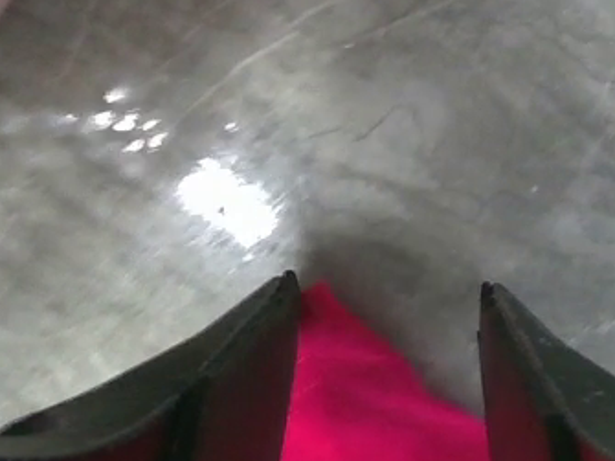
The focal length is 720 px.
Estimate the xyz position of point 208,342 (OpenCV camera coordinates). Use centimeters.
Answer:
(-1.4, 1.7, 11.0)

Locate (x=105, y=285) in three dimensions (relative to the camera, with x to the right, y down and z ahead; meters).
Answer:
(-0.044, 0.012, 0.167)

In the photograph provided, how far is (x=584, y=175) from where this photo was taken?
0.142 m

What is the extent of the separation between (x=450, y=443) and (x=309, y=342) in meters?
0.040

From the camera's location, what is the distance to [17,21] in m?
0.152

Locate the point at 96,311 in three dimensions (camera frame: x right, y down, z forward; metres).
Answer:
(-0.046, 0.018, 0.169)

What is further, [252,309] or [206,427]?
[252,309]

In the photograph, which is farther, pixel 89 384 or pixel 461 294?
pixel 89 384

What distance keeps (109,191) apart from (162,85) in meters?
0.026

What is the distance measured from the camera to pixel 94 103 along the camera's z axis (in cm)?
15.4

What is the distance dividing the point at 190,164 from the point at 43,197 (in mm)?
33

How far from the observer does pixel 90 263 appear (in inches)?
6.53

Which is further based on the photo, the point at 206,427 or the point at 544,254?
the point at 544,254

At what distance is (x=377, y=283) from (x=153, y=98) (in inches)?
2.38

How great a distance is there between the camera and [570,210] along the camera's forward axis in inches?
5.70

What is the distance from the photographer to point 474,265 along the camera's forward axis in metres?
0.152

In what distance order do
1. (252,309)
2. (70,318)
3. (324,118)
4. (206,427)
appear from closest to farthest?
1. (206,427)
2. (252,309)
3. (324,118)
4. (70,318)

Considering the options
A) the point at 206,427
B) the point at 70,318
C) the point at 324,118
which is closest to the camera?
the point at 206,427

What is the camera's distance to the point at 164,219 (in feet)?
0.525

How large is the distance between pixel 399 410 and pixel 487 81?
0.076 metres

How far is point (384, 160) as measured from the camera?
0.148m

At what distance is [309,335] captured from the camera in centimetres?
16.2
